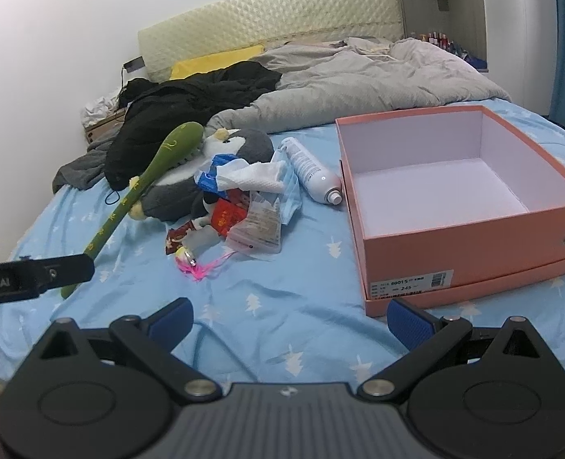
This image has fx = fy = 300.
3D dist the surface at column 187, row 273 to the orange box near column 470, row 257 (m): 0.39
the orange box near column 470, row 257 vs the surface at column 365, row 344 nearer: orange box near column 470, row 257
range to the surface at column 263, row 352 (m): 0.32
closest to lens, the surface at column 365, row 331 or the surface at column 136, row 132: surface at column 365, row 331
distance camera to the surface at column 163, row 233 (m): 0.56
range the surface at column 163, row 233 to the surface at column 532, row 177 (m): 0.66
